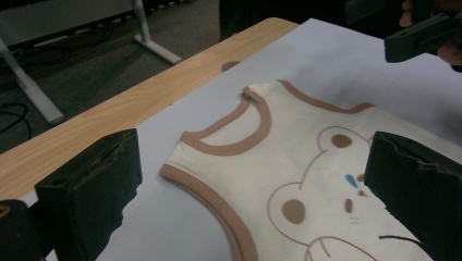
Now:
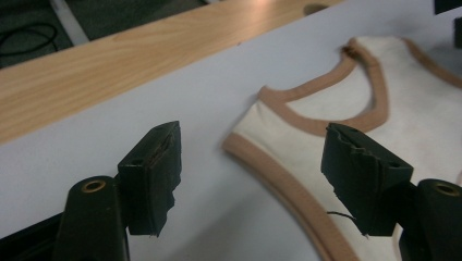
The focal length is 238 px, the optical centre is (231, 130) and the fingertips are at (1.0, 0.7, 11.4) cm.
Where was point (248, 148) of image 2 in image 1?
[175, 171]
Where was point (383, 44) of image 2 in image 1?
[267, 86]
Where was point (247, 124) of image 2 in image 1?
[174, 157]
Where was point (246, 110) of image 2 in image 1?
[174, 149]
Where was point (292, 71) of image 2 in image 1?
[207, 116]
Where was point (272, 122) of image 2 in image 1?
[190, 153]
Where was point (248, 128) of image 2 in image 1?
[174, 160]
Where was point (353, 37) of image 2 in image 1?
[246, 86]
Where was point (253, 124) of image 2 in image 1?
[177, 156]
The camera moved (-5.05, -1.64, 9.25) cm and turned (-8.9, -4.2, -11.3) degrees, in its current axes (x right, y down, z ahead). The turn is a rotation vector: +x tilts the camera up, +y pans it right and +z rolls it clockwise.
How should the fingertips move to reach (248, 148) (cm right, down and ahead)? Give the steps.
In image 1: (175, 171)
Lens distortion: small
With the camera's turn undone = (175, 171) rotated by (8.9, 4.2, 11.3) degrees = (190, 124)
Parallax in x = 190 - 248 = -58 px
Pixels from centre = 190 - 231 = -41 px
Depth = (focal length * move right - pixels from centre * move ahead) / parallax = (238 * (-5.05) - (-41) * 9.25) / (-58) = (-1201.9 - (-379.25)) / (-58) = -822.65 / (-58) = 14.2 cm
Right of the camera = (x - centre x) * depth / focal length = (248 - 231) * 14.2 / 238 = 1.0 cm
Down from the camera = (y - centre y) * depth / focal length = (148 - 130) * 14.2 / 238 = 1.1 cm
Offset = (right, down, depth) - fingertips = (1.0, 1.1, 14.2) - (1.0, 0.7, 11.4) = (0.0, 0.4, 2.8) cm
Between the fingers? no
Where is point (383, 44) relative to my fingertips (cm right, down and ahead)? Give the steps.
In image 1: (267, 86)
Lens distortion: small
With the camera's turn undone = (267, 86) rotated by (8.9, 4.2, 11.3) degrees = (299, 56)
Parallax in x = 299 - 383 = -84 px
Pixels from centre = 299 - 231 = 68 px
Depth = (focal length * move right - pixels from centre * move ahead) / parallax = (238 * (-5.05) - 68 * 9.25) / (-84) = (-1201.9 - 629) / (-84) = -1830.9 / (-84) = 21.8 cm
Right of the camera: about 14.1 cm
Down from the camera: about -8.1 cm
Offset = (right, down, depth) - fingertips = (14.1, -8.1, 21.8) - (1.0, 0.7, 11.4) = (13.1, -8.8, 10.4) cm
Between the fingers? no
